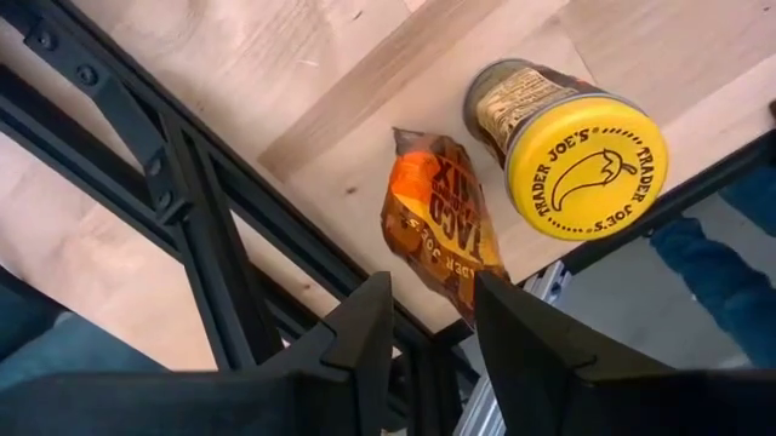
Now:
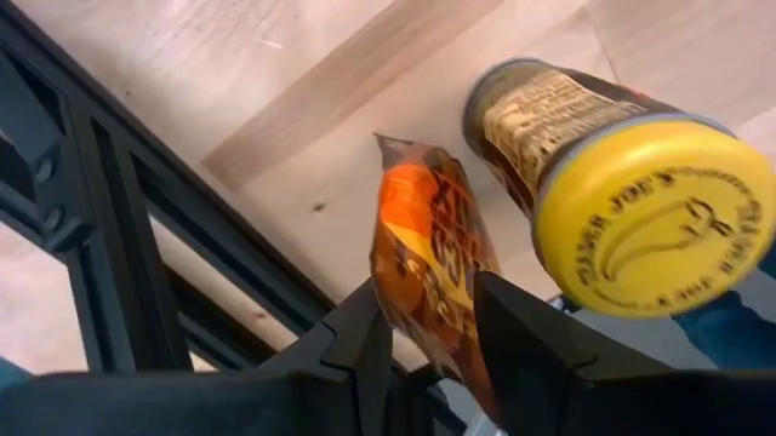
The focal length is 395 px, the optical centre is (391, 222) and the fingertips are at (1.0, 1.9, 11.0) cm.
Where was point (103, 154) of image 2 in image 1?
[192, 156]
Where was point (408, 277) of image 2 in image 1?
[409, 229]
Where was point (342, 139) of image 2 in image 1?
[367, 134]
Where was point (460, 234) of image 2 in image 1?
[456, 202]
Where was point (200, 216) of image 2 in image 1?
[260, 201]
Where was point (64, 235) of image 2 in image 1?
[173, 211]
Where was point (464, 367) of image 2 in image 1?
[453, 294]
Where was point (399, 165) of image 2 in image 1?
[410, 152]
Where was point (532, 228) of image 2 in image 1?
[506, 181]
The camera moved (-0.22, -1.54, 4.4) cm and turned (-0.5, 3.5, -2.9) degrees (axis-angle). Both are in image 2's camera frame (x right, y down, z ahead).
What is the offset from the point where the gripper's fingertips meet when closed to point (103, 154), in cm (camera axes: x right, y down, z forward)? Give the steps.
In image 1: (192, 156)
Lens distortion: small
Without the rotation = (192, 156) rotated by (0.5, -3.5, 2.9) degrees = (164, 139)
Disparity in x = 164 - 103 = 61 px
Pixels from centre = 164 - 391 = -227 px
Depth = (focal length * move right - pixels from centre * move ahead) / disparity = (395 * (-0.22) - (-227) * 4.4) / 61 = (-86.9 - (-998.8)) / 61 = 911.9 / 61 = 14.9 cm
Right of the camera ~ -11.0 cm
Down from the camera ~ -2.6 cm
From the fingertips = (right, down, depth) - fingertips = (-11.0, -2.6, 14.9) - (1.0, 1.9, 11.0) = (-12.0, -4.5, 3.9) cm
Would closing now pinch that exact spot? no
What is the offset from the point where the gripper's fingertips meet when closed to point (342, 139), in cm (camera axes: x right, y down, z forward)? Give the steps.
In image 1: (367, 134)
Lens distortion: small
Without the rotation = (367, 134) rotated by (0.5, -3.5, 2.9) degrees = (347, 128)
Disparity in y = 128 - 139 = -11 px
Pixels from centre = 128 - 222 = -94 px
Depth = (focal length * move down - pixels from centre * move ahead) / disparity = (395 * (-1.54) - (-94) * 4.4) / (-11) = (-608.3 - (-413.6)) / (-11) = -194.7 / (-11) = 17.7 cm
Right of the camera = (x - centre x) * depth / focal length = (342 - 391) * 17.7 / 395 = -2.2 cm
Down from the camera = (y - centre y) * depth / focal length = (139 - 222) * 17.7 / 395 = -3.7 cm
From the fingertips = (right, down, depth) - fingertips = (-2.2, -3.7, 17.7) - (1.0, 1.9, 11.0) = (-3.2, -5.6, 6.7) cm
Would closing now pinch that exact spot? no
